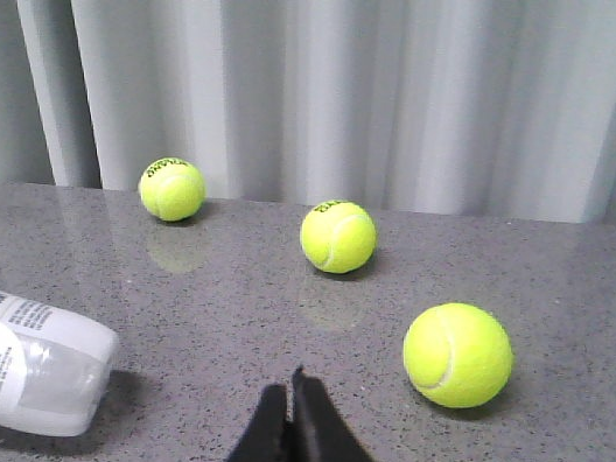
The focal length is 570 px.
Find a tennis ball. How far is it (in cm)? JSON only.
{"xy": [456, 344], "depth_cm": 34.4}
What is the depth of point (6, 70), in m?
0.67
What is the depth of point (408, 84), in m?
0.60
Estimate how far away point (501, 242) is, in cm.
58.8
